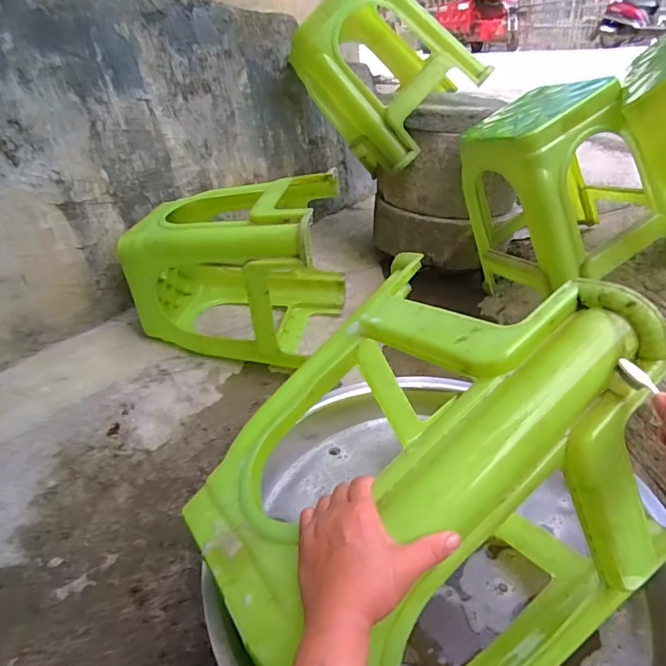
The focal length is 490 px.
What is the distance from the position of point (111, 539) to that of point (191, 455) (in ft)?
0.72

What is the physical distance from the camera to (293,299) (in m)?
1.45

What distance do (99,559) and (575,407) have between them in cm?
74.8

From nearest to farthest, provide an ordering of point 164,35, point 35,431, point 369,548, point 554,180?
point 369,548 < point 35,431 < point 554,180 < point 164,35

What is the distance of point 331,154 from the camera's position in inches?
74.10

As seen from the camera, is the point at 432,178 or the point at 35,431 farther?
the point at 432,178

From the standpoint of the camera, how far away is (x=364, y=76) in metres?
2.00

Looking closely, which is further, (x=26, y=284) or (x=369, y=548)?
(x=26, y=284)

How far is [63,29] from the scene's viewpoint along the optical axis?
101.9 centimetres

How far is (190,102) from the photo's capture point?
4.336 ft

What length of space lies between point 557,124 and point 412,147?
16.45 inches

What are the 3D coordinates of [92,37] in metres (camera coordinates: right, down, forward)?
(-0.537, -0.661, 1.070)

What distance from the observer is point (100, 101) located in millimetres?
1121

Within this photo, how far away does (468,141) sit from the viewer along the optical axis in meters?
1.23

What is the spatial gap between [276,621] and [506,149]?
3.474ft

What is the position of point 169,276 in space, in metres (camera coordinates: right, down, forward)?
(-0.441, -0.155, 1.314)

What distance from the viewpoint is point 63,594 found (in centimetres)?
73.2

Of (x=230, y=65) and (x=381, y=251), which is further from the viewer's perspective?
(x=381, y=251)

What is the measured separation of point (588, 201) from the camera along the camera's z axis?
150.0 cm

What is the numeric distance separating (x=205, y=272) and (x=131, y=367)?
0.38 meters

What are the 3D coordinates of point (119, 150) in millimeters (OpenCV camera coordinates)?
(-525, -450, 1187)

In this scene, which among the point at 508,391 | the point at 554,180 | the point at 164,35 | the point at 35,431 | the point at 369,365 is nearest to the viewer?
the point at 508,391

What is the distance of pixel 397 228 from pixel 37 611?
1302mm
